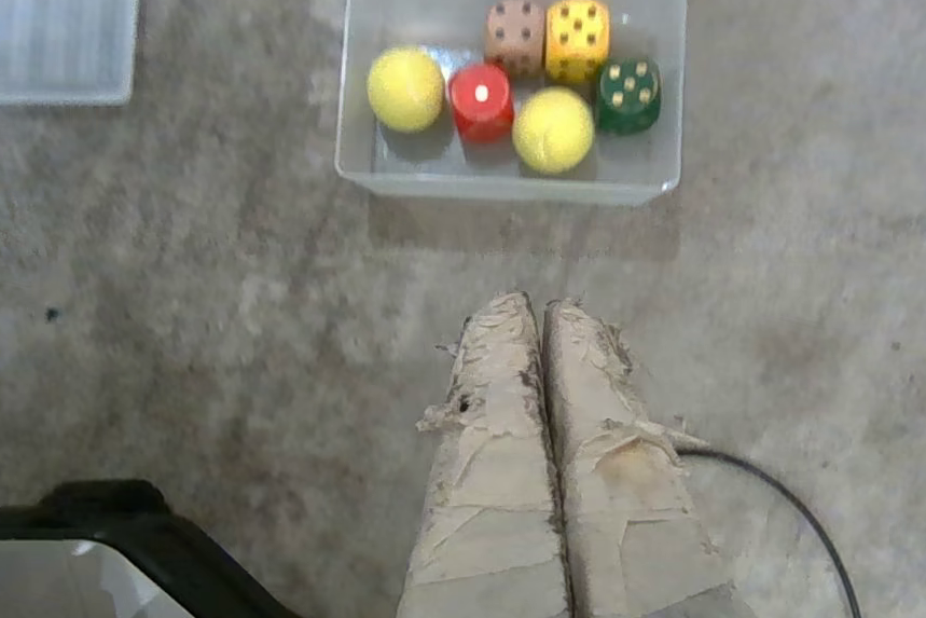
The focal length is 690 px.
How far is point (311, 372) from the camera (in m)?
0.611
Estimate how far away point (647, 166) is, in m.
0.593
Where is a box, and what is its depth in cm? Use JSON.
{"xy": [511, 188], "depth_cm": 55.6}
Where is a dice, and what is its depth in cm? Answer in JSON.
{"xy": [576, 38], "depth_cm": 55.8}
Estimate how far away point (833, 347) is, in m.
0.587
